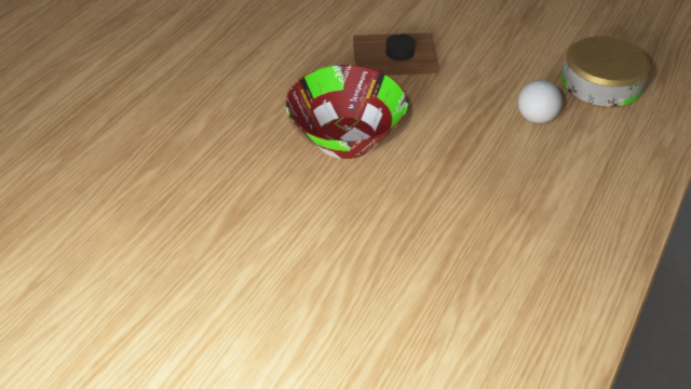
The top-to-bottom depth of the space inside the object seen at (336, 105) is 0.04 m.
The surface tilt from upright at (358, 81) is 30°.
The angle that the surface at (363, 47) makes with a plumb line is 90°.
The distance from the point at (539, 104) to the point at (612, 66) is 0.10 m.
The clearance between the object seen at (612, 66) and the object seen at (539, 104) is 0.03 m.
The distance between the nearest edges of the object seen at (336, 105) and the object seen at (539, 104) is 0.12 m.
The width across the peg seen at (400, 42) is 0.03 m.
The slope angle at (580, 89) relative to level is 90°.
